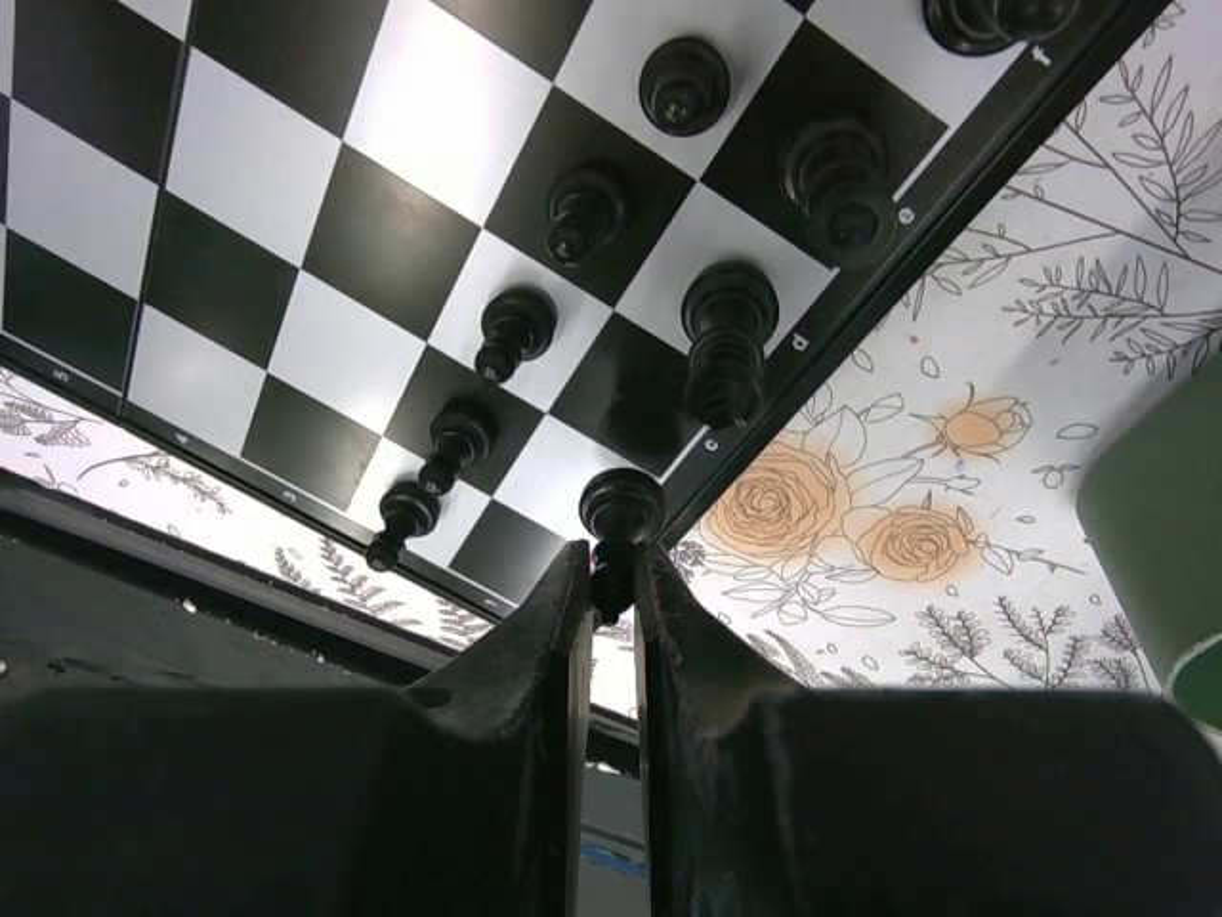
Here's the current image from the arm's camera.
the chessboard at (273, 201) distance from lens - 6 inches
